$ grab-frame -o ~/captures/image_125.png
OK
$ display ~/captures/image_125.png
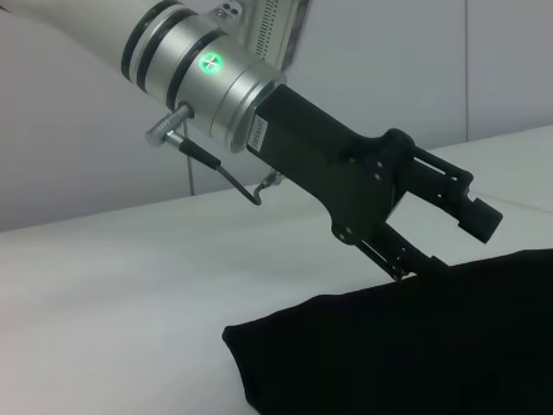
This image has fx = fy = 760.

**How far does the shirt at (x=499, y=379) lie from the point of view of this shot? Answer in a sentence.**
The camera is 15.0 inches from the shirt at (x=499, y=379).

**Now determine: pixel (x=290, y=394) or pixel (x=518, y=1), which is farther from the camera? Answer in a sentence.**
It would be pixel (x=518, y=1).

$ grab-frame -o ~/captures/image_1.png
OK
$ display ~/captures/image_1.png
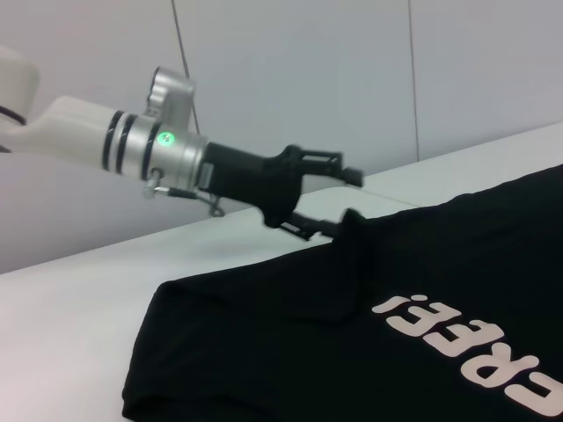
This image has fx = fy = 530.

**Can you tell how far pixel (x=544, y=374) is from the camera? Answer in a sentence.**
The depth is 13.2 inches.

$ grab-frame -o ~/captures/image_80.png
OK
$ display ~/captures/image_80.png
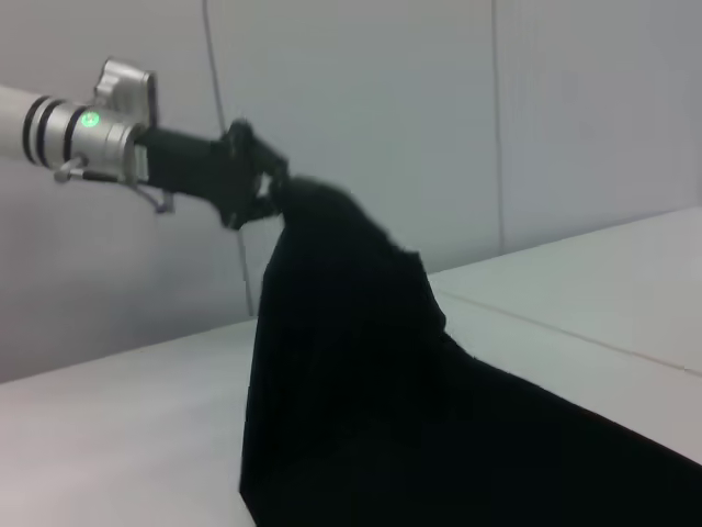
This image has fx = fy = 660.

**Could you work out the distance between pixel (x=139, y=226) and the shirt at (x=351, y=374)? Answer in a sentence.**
It comes to 15.7 inches.

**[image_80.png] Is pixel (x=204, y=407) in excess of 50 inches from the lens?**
no

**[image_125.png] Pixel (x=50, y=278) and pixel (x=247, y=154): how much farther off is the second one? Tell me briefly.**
Around 12.5 inches, I think.

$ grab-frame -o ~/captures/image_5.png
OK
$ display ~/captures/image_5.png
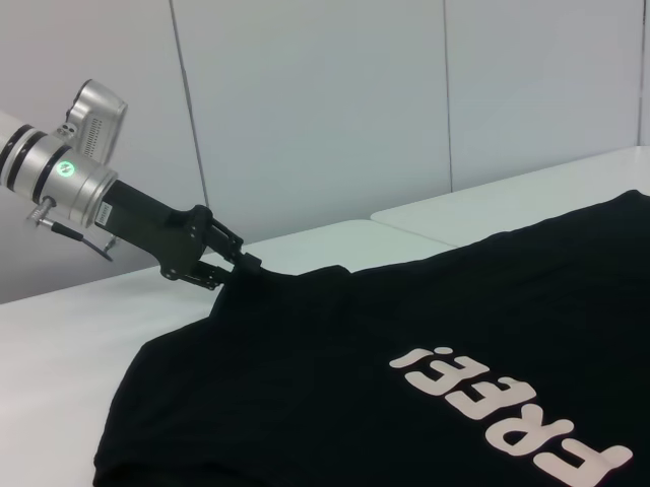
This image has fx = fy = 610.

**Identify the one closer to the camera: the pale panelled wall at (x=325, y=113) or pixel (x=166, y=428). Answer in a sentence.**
That would be pixel (x=166, y=428).

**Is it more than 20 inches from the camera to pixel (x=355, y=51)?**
yes

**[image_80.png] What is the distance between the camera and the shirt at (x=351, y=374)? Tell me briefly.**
Somewhere near 21.4 inches.

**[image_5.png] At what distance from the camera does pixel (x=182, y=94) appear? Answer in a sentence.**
It's 31.7 inches away.

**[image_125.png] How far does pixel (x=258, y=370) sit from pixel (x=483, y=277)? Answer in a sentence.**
That's roughly 7.3 inches.

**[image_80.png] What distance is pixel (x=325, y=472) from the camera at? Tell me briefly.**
Somewhere near 17.0 inches.

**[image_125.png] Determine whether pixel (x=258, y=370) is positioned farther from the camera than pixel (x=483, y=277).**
no

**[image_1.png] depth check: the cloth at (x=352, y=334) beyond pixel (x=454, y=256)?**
no

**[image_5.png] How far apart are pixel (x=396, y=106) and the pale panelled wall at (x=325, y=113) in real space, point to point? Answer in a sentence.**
That's roughly 4.5 inches.

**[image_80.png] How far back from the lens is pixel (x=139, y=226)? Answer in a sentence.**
It's 32.0 inches away.

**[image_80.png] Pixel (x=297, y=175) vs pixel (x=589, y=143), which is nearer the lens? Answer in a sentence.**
I'd say pixel (x=297, y=175).

